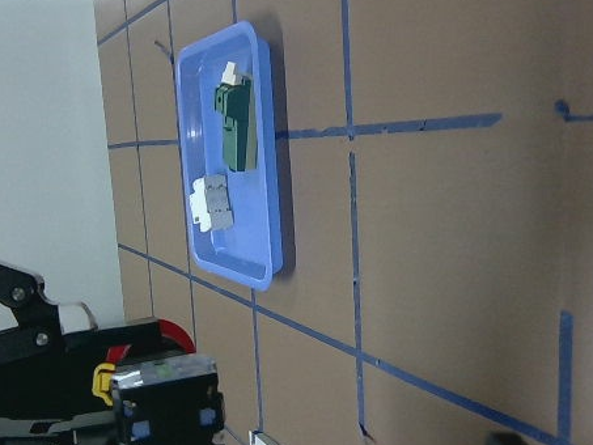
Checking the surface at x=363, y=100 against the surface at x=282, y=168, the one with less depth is the surface at x=363, y=100.
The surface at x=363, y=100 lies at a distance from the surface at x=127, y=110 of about 743 mm.
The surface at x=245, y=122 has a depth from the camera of 759 mm.
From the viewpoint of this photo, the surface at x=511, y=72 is 454 mm away.
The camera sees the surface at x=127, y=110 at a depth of 1211 mm.
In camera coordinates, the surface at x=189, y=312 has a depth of 1053 mm.
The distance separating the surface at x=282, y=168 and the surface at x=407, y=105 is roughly 228 mm.
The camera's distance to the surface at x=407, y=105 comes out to 546 mm.
